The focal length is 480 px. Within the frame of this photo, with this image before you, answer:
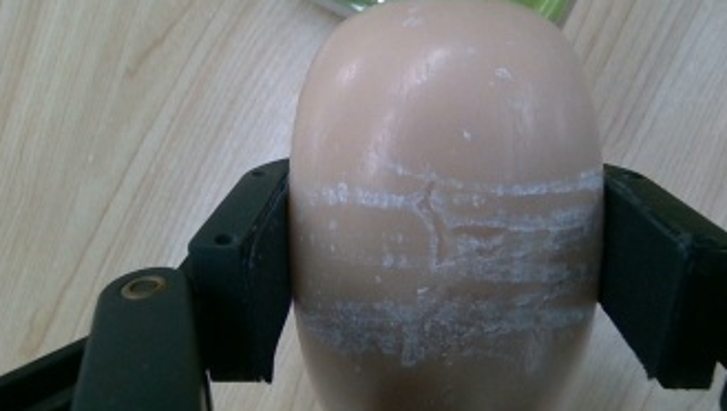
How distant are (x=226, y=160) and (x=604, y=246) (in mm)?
132

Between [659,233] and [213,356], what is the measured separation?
0.068 meters

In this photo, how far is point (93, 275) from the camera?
187 millimetres

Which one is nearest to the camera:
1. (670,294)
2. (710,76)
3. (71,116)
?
(670,294)

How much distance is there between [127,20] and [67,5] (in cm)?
2.3

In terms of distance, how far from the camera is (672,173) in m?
0.156

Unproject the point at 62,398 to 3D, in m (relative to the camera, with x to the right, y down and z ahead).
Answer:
(-0.038, 0.025, 0.064)

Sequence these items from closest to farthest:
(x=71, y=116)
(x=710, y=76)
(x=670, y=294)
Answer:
1. (x=670, y=294)
2. (x=710, y=76)
3. (x=71, y=116)

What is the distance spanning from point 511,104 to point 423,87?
0.013 m

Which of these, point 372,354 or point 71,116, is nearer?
point 372,354

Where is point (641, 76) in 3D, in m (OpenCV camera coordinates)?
(0.093, -0.043, 0.153)

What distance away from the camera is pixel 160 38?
0.171 meters

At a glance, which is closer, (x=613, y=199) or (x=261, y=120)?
(x=613, y=199)

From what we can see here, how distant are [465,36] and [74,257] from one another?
0.177 m

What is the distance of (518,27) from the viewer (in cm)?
7.2

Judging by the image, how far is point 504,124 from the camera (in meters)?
0.068

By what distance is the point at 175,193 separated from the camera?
179 millimetres

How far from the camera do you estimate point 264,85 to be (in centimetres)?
16.9

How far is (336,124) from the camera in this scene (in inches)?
2.87

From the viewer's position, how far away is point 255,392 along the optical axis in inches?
7.30

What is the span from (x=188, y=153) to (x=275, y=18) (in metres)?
0.057

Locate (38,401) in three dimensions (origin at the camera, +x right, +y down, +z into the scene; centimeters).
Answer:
(-4.2, 2.5, 6.5)

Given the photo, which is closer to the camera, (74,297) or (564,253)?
(564,253)
